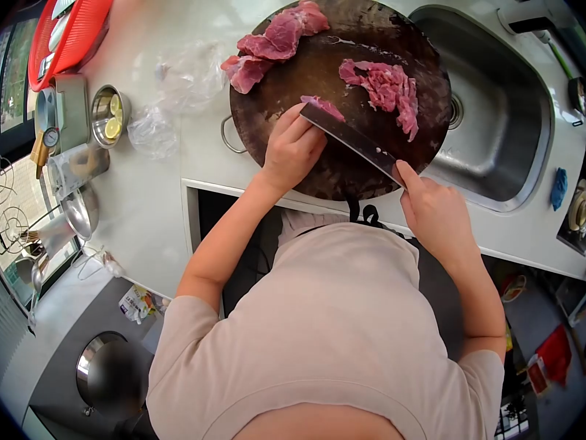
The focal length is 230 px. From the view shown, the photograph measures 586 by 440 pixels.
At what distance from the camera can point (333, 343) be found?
0.162m

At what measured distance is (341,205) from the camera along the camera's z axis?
399 millimetres

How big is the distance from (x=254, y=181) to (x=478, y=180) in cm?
57.3

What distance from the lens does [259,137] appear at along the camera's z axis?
32.9 cm

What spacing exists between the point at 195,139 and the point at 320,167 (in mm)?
248

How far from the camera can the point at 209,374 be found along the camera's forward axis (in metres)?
0.150

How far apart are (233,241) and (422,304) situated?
0.271 metres

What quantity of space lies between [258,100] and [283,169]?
0.396ft

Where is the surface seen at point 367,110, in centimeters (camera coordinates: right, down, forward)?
(10.6, -15.7, 28.2)

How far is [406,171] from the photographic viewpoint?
239mm

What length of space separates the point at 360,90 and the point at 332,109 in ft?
0.173

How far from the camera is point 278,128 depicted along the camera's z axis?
10.60 inches

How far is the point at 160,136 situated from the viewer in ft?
1.181

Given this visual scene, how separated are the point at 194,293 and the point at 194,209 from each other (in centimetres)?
24.5

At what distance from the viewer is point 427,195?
201 mm

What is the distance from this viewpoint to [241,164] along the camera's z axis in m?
0.398

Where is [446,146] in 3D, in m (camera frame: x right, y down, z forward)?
(0.420, -0.200, 0.487)

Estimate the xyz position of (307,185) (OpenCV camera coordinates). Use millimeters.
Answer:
(23, -55, 357)
